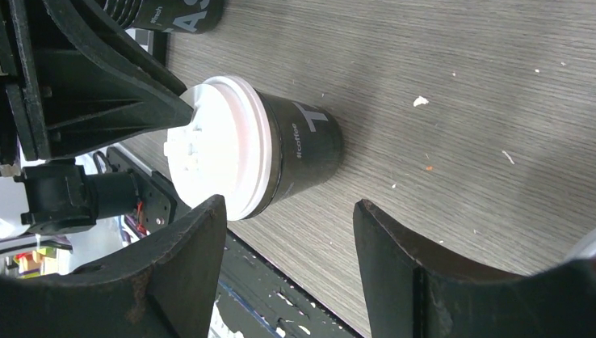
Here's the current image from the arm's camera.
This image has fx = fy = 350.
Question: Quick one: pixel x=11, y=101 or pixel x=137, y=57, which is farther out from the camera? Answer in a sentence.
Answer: Between pixel x=137, y=57 and pixel x=11, y=101, the object deeper in the scene is pixel x=137, y=57.

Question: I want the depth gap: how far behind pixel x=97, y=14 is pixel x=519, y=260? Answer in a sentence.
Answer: The front-to-back separation from pixel x=97, y=14 back to pixel x=519, y=260 is 4.6 cm.

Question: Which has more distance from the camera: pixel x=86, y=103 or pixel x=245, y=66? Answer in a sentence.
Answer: Measured from the camera, the farther of pixel x=245, y=66 and pixel x=86, y=103 is pixel x=245, y=66.

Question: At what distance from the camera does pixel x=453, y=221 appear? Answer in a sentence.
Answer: Relative to the camera, pixel x=453, y=221 sits at a depth of 23.2 cm.

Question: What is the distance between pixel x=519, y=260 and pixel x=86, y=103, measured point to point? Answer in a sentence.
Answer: A string stretched from pixel x=519, y=260 to pixel x=86, y=103 would measure 25.5 cm.

